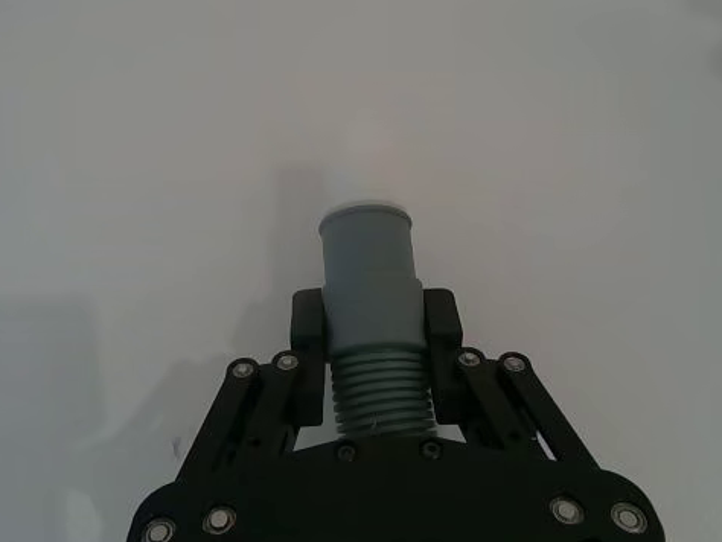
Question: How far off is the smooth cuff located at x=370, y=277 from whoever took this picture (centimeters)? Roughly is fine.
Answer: 16 cm

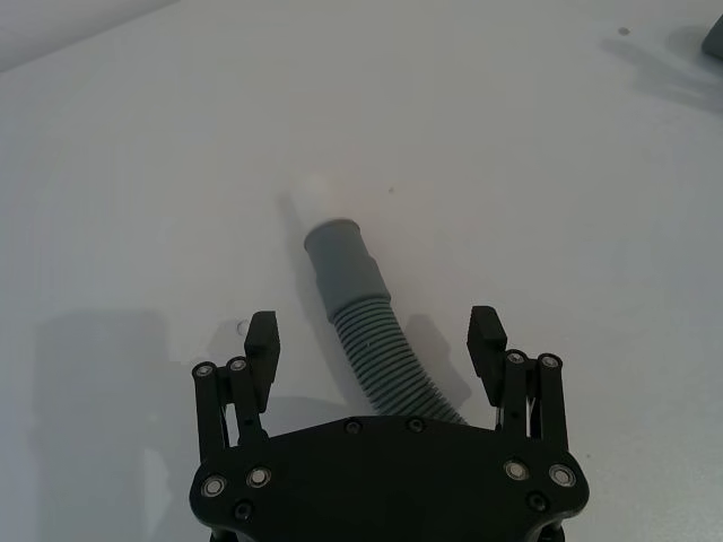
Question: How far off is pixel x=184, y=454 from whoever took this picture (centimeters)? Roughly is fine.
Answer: 18 cm

